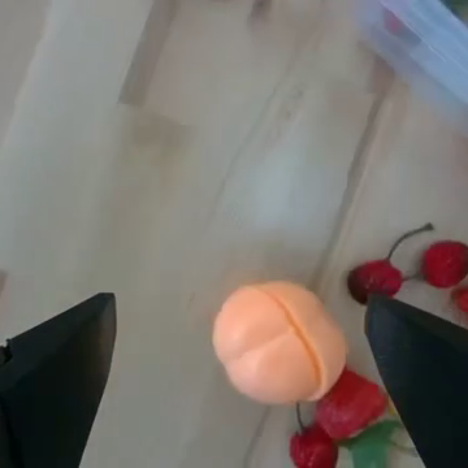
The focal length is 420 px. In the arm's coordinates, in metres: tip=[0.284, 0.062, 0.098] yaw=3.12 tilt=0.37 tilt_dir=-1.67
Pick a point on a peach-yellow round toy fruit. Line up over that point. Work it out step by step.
Peach-yellow round toy fruit: at (280, 341)
Going straight down, the gripper lands at: (220, 282)
Offset right in the picture: about 0.020 m
Offset up in the picture: about -0.020 m
Picture right, in the arm's axes = (cos(yaw), sin(yaw)) = (cos(3.12), sin(3.12)) = (-1.000, 0.022)
Picture up, in the arm's axes = (-sin(yaw), cos(yaw)) = (-0.022, -1.000)
Move = offset right * picture right + offset up * picture up = 0.020 * (-1.000, 0.022) + (-0.020) * (-0.022, -1.000) = (-0.020, 0.020) m
Goal = tip + move = (0.284, 0.062) + (-0.020, 0.020) = (0.264, 0.082) m
Distance to move = sqrt((-0.020)^2 + 0.020^2) = 0.028 m
Lined up already (within 0.02 m)? 0.028 >= 0.02, so no
